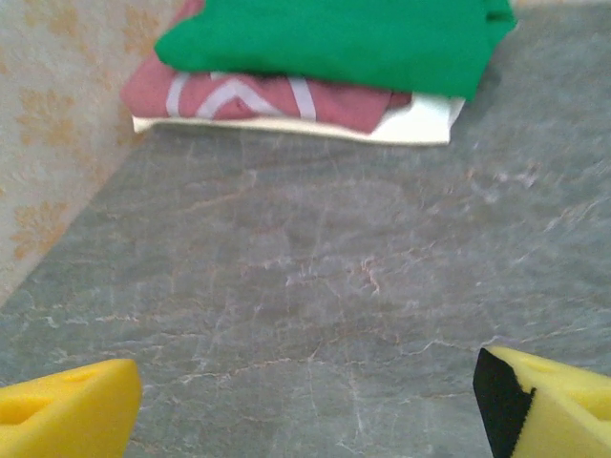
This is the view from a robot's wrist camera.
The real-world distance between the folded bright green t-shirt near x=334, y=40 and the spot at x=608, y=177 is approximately 7.1 in.
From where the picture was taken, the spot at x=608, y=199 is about 7.8 in away.
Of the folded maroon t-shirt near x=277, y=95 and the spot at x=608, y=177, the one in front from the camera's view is the spot at x=608, y=177.
